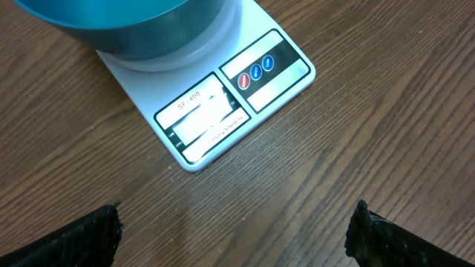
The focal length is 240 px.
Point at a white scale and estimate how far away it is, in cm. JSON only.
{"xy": [205, 91], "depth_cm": 21.5}
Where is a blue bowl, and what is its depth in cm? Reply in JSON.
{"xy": [134, 29], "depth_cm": 14.4}
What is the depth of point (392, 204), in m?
0.21
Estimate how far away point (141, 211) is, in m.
0.21
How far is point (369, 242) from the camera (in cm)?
8.3
